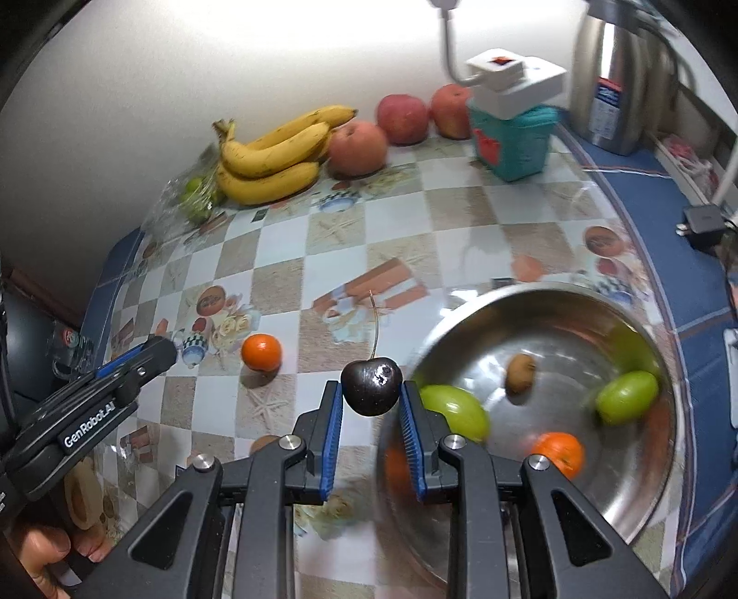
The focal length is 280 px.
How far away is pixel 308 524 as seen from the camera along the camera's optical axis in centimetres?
18.2

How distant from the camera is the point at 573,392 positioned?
0.169 metres

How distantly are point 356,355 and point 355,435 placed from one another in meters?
0.066

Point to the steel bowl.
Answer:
[664,461]

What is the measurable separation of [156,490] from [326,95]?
0.593 m

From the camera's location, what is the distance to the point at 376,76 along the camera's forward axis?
30.4 centimetres

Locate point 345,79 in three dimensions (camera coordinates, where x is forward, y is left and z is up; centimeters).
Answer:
(30.9, 3.2, 35.1)

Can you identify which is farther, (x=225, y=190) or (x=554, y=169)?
(x=225, y=190)

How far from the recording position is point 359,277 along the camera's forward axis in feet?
0.859

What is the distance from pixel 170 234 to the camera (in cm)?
42.3

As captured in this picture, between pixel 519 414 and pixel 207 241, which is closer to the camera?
pixel 519 414

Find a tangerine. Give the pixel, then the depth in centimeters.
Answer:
(262, 353), 22.3 centimeters

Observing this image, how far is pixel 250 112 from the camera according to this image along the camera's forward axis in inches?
13.55

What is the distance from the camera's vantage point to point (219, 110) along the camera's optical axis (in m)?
0.334

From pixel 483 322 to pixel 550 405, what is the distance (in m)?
0.085

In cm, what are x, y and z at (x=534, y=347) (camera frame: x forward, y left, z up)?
(19.2, -13.0, -2.4)

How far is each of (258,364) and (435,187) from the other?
0.255m

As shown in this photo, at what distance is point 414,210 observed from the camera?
27.5cm

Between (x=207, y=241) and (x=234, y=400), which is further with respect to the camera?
(x=207, y=241)
